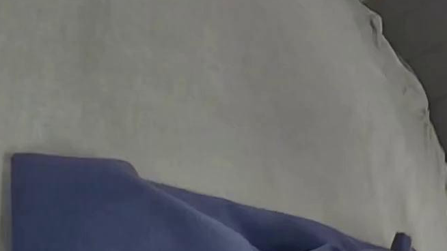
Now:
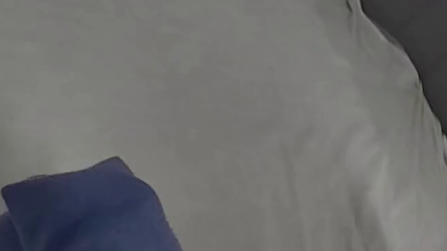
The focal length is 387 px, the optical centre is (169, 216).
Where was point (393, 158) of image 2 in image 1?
[417, 173]
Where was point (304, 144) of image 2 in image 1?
[369, 138]
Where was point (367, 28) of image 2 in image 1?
[387, 51]
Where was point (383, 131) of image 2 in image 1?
[409, 146]
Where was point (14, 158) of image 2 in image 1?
[172, 53]
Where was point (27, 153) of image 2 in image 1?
[185, 53]
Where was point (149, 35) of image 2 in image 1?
out of view
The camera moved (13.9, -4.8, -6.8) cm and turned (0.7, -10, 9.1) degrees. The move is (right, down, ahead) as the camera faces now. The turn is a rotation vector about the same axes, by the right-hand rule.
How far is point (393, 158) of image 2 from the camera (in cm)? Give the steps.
Same point in image 1: (417, 173)
Lens distortion: too large to triangulate
Depth ≈ 57.0 cm
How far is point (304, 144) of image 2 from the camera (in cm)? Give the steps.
Same point in image 1: (369, 138)
Lens distortion: too large to triangulate
Depth ≈ 46.5 cm
